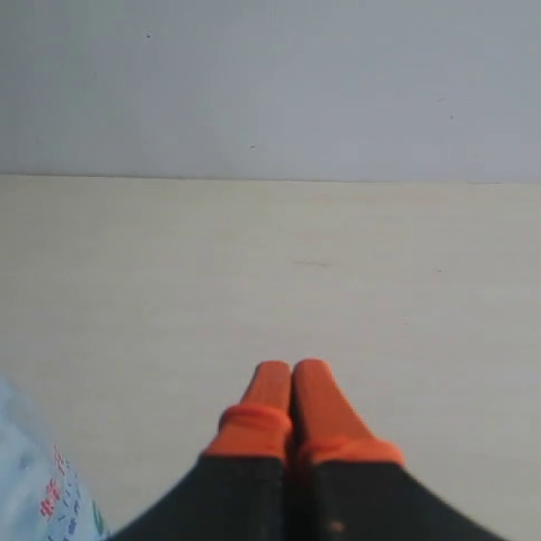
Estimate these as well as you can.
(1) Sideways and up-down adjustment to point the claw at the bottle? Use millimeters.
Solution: 103 mm left and 77 mm down
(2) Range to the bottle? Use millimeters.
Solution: 202 mm
